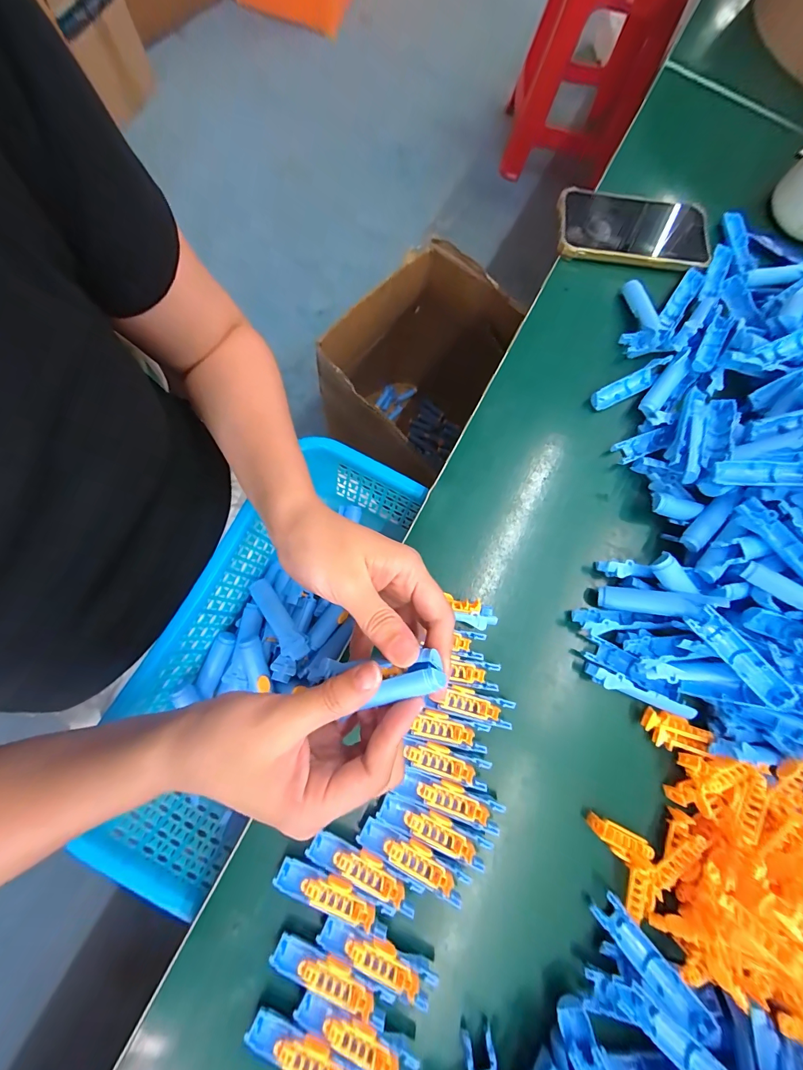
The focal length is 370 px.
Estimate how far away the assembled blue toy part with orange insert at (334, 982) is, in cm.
22.3
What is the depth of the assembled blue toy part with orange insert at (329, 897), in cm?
23.3
